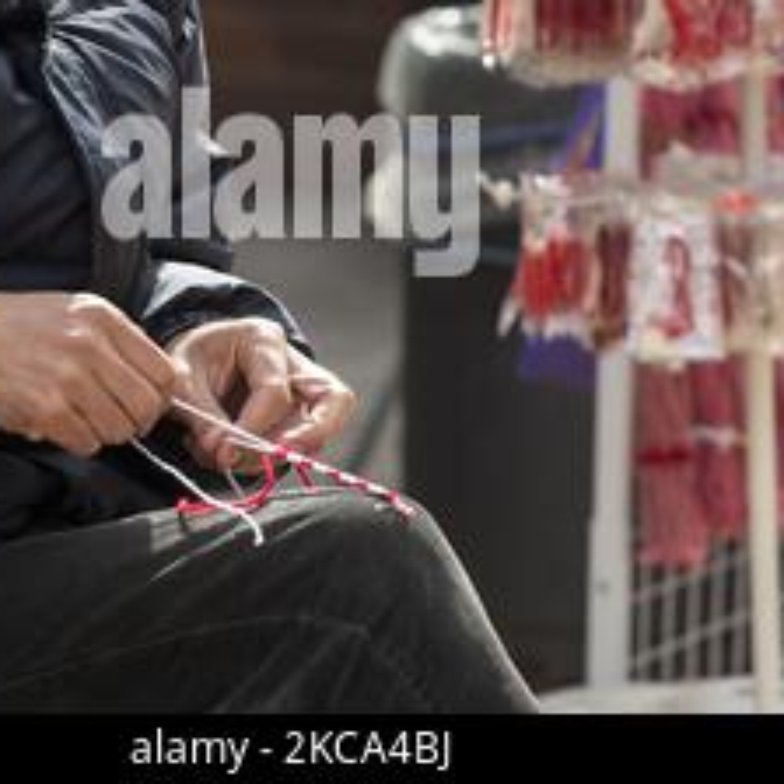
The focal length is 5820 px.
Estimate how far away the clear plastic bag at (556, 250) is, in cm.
679.5
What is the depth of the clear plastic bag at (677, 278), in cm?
663.4
